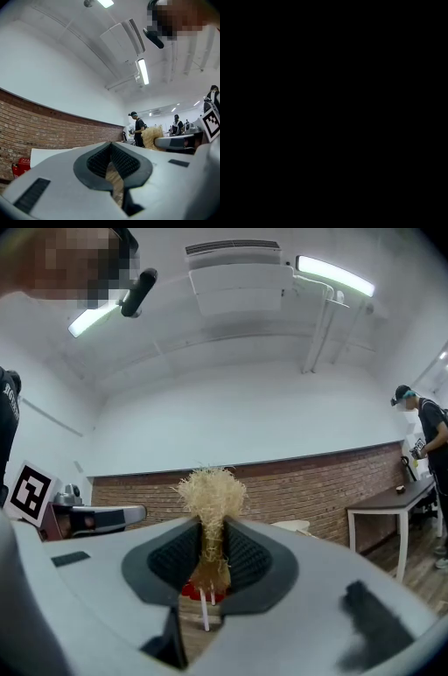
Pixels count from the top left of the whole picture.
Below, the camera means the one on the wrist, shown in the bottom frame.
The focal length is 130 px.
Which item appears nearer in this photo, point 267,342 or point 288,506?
point 288,506

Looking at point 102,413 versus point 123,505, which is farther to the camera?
point 102,413

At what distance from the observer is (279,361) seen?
6.577ft

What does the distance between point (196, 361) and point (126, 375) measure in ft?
4.501

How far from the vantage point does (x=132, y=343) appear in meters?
1.431

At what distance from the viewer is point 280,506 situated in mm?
1380

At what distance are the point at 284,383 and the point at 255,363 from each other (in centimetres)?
65.0

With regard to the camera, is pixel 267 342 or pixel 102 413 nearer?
pixel 267 342

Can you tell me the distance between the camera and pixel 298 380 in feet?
5.956

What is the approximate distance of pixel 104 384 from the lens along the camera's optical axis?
6.248 ft

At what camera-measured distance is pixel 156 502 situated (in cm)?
151.4

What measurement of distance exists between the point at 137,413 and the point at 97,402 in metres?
1.372

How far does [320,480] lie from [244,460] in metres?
0.989

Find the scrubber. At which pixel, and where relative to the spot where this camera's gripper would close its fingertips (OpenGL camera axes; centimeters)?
(213, 496), offset (0.9, 1.9, 1.0)

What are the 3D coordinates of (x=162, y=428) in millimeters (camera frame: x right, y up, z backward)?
(-867, 330, -1724)

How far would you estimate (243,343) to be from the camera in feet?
5.693

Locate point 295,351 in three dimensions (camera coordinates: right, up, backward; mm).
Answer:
(1287, 1758, -1855)

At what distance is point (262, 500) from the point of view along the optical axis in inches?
56.06
